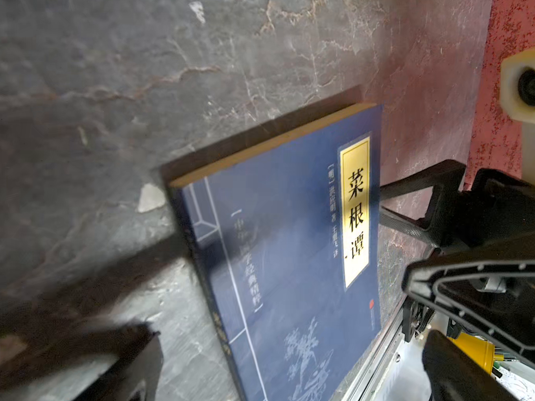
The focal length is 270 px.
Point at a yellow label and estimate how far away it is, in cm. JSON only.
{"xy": [355, 157], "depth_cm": 15.3}
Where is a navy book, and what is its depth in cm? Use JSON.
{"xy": [278, 209], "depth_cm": 11.9}
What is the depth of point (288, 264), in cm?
13.1
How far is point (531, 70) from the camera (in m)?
0.135
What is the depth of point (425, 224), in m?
0.211
